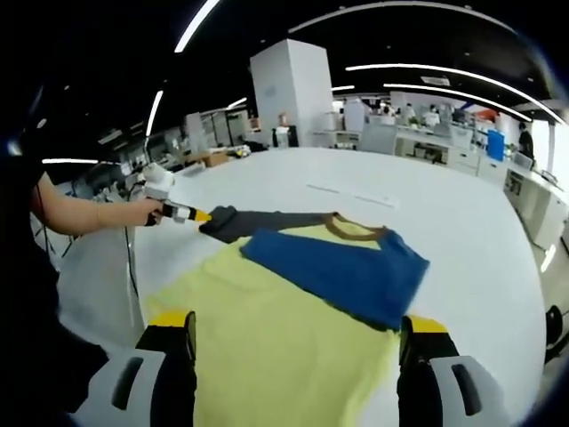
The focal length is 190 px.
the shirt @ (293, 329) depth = 21.0 cm.
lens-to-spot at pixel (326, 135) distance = 291.2 cm.
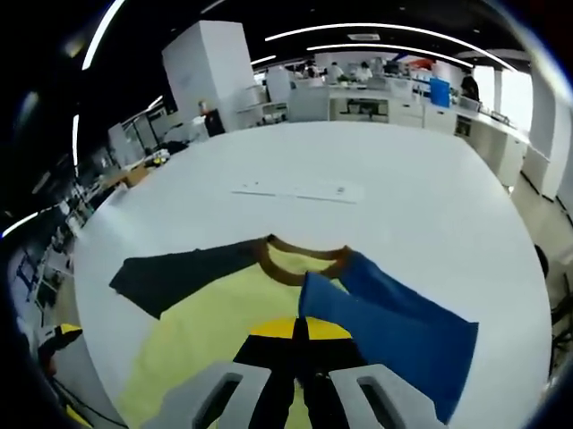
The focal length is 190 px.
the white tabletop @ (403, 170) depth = 40.0 cm.
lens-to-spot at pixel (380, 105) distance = 310.3 cm.
